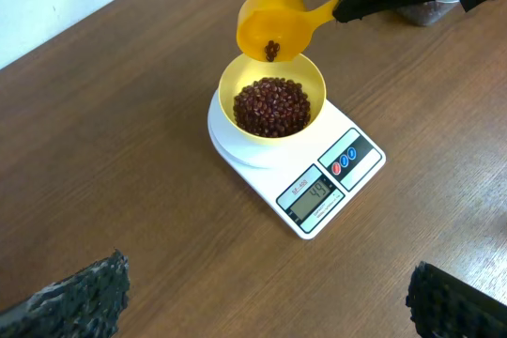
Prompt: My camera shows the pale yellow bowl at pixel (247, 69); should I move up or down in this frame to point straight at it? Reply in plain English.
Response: It's up.

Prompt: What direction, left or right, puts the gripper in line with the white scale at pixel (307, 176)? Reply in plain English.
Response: The answer is right.

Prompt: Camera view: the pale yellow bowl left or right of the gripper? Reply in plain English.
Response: left

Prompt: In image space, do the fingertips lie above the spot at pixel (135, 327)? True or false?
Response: True.

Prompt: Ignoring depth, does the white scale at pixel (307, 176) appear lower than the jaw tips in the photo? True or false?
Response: False.

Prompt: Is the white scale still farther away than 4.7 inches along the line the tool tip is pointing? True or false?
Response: true

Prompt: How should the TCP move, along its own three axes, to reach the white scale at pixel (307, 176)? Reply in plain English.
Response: Shift 1.6 inches right, 3.9 inches down and 10.2 inches forward.

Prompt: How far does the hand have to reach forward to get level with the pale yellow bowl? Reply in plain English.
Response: 12.5 inches forward.

